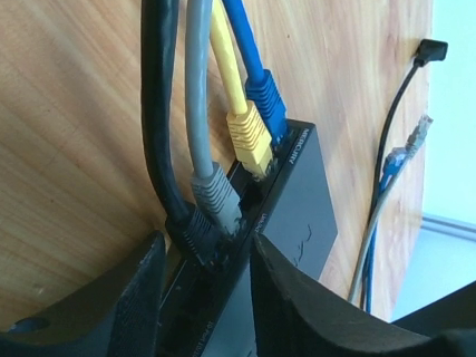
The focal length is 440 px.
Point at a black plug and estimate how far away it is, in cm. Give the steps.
Location: (431, 51)
Edges: (416, 51), (445, 56)
Span in pixels = sqrt((445 - 416)**2 + (56 - 51)**2) = 29 px
Physical span ~ 3.1 cm
Distance from the camera = focal length * physical span / span in pixels = 440 * 3.1 / 29 = 47.0 cm
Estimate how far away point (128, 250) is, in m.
0.139
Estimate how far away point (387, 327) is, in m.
0.077
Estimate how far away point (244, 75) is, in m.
0.167
